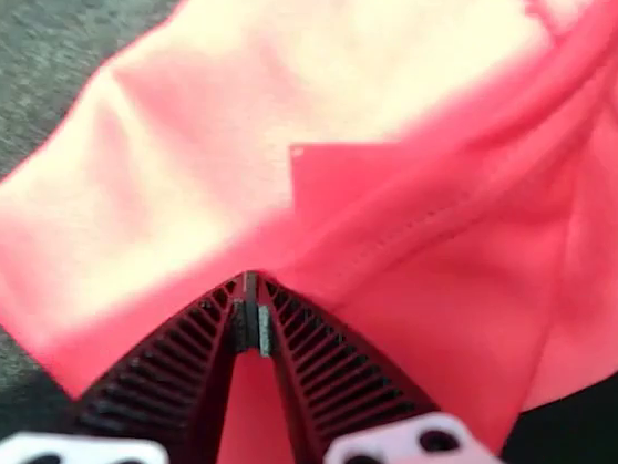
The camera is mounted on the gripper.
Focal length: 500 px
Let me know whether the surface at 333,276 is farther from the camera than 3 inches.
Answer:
Yep.
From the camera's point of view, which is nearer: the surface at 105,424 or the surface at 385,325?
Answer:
The surface at 105,424.
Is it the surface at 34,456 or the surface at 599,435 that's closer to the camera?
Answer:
The surface at 34,456.
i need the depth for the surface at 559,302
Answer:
Roughly 5.6 inches.
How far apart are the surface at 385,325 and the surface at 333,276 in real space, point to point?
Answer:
Roughly 0.8 inches.
